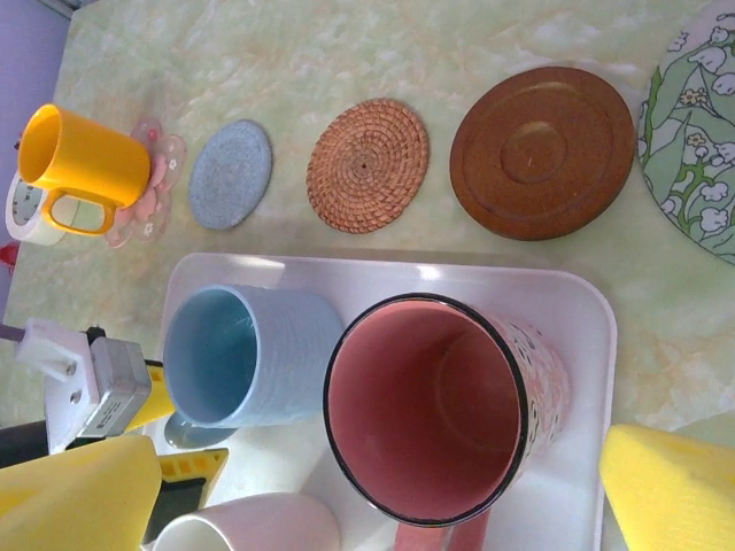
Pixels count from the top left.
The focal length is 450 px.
(1) A point one quarter of the way from the pink cup near 445,393 toward the blue cup near 246,349 lies on which side of the pink cup near 445,393, left or right?
Solution: Left.
(2) Suppose the camera faces due south. Is the pink cup near 445,393 on the west or east side of the blue cup near 246,349?
Solution: West.
(3) Would turning the camera right swing it toward or away from the wooden coaster near 544,146?
Solution: Toward.
